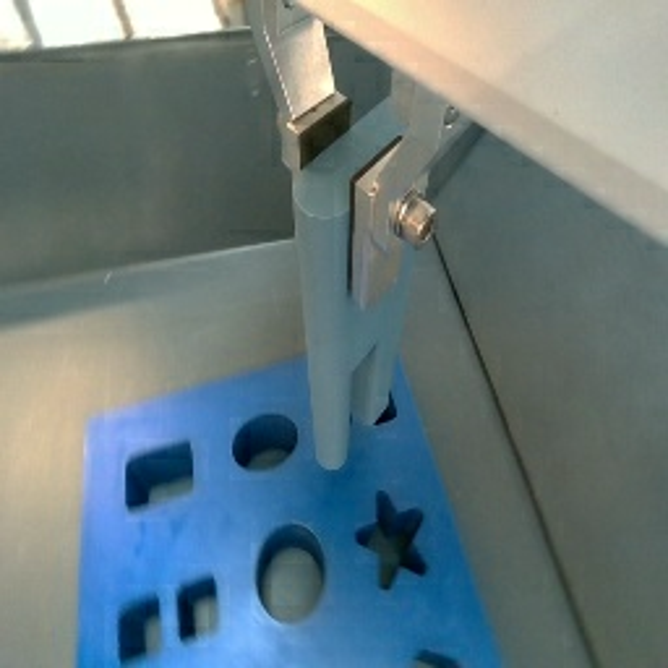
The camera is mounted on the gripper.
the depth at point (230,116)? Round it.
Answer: 36 centimetres
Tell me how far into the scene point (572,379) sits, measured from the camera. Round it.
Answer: 31 centimetres
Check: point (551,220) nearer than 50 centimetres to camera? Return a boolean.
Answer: true
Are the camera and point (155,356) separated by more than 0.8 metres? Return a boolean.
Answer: false
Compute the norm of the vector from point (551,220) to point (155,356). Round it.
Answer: 36 centimetres
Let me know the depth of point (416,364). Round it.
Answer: 37 centimetres
